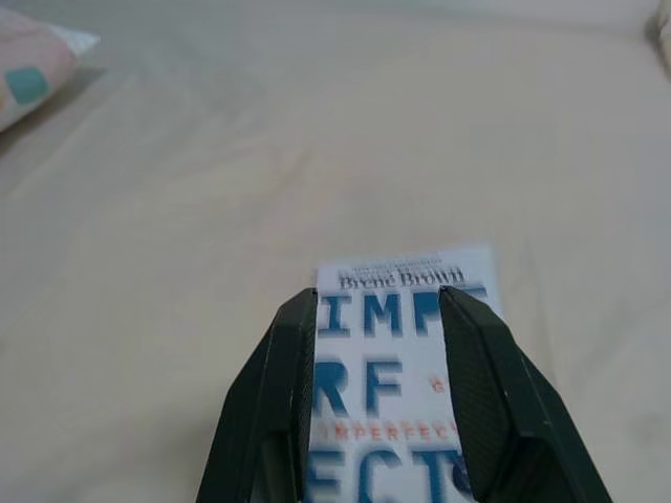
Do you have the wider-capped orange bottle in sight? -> No.
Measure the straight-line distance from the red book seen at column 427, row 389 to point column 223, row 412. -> No red book visible.
